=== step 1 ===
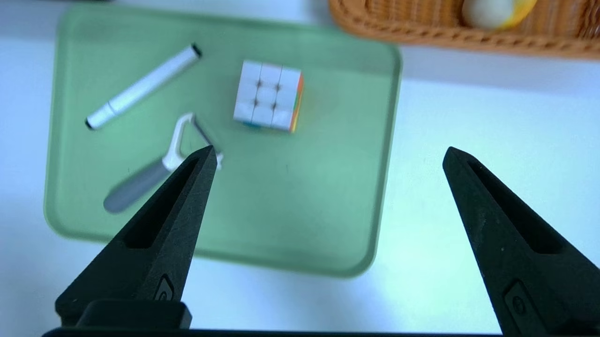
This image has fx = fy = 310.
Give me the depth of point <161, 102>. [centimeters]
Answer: Somewhere near 34.4 cm.
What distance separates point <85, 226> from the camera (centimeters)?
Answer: 35.5 cm, roughly.
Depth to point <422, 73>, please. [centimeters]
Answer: Around 33.2 cm.
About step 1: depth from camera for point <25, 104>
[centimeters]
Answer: Roughly 35.3 cm from the viewpoint.
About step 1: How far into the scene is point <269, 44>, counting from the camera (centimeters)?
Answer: 33.6 cm or so.
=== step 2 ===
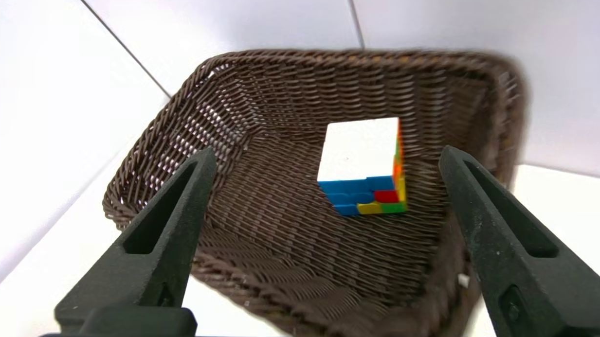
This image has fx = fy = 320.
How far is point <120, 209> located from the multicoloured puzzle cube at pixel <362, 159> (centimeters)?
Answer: Around 20.2 cm, point to point.
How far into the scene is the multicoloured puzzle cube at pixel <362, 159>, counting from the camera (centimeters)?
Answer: That's 23.0 cm.
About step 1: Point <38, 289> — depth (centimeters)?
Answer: About 36.3 cm.
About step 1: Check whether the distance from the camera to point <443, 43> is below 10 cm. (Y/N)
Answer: N.
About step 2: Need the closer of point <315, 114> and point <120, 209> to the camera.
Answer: Looks like point <120, 209>.
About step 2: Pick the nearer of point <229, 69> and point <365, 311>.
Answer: Should be point <365, 311>.
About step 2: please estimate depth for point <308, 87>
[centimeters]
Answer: It's roughly 29.5 cm from the lens.
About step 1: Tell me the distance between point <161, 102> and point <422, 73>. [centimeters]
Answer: Close to 29.3 cm.
